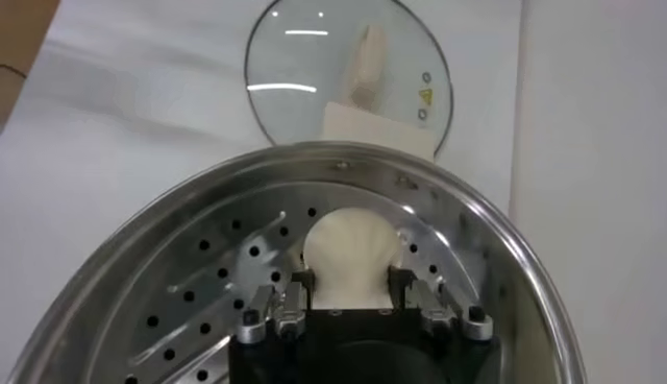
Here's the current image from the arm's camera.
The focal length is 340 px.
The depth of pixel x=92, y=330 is 183 millimetres.
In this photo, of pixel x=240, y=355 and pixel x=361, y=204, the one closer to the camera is pixel x=240, y=355.
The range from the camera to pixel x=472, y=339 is 146 millimetres.
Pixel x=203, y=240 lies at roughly 232 millimetres from the camera.
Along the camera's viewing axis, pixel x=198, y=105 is 392 millimetres out.
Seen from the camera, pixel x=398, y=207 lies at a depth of 271 millimetres.
